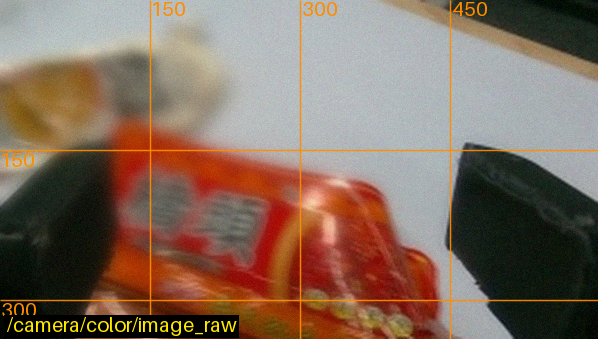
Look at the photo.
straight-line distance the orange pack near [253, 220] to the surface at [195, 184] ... 3.4 cm
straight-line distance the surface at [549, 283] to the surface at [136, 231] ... 17.9 cm
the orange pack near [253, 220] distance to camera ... 22.4 cm
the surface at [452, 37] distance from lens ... 37.2 cm
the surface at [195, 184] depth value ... 23.2 cm
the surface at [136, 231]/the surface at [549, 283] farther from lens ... the surface at [136, 231]
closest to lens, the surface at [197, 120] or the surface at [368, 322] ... the surface at [368, 322]
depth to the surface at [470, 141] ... 30.3 cm
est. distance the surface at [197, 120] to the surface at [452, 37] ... 20.3 cm
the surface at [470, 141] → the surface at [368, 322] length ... 14.7 cm
